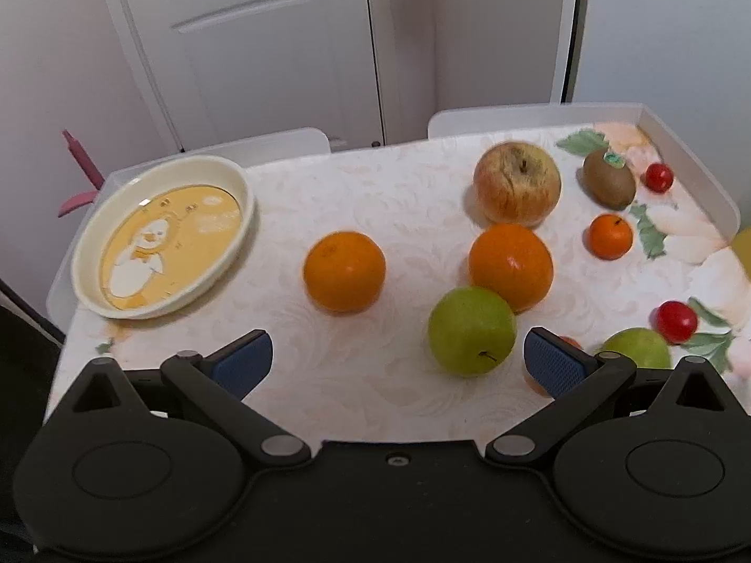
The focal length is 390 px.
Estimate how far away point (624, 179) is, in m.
0.314
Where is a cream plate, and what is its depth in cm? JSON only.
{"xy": [83, 247], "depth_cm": 29.5}
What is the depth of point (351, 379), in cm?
24.4
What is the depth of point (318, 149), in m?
0.396
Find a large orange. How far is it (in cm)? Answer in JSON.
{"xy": [511, 266], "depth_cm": 24.4}
